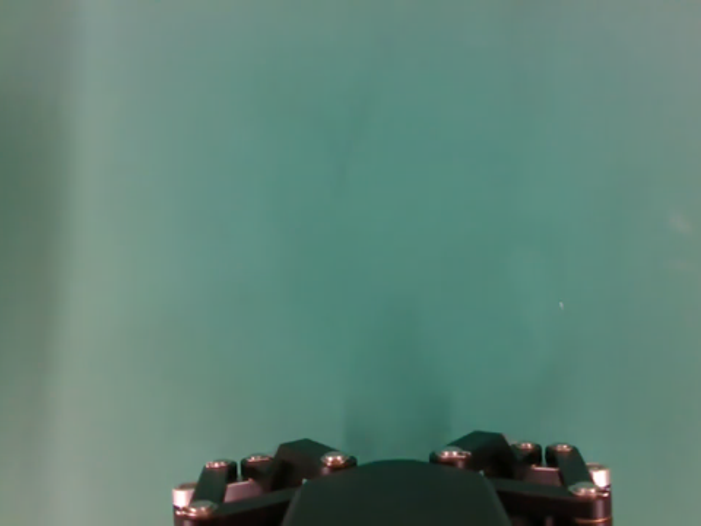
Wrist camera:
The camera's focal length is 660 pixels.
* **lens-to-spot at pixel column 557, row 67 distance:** 28.3 cm
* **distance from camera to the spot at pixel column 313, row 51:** 29.6 cm
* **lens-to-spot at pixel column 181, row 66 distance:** 30.3 cm
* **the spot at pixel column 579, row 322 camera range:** 27.9 cm
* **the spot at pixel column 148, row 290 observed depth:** 30.1 cm
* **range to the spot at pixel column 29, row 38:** 31.1 cm
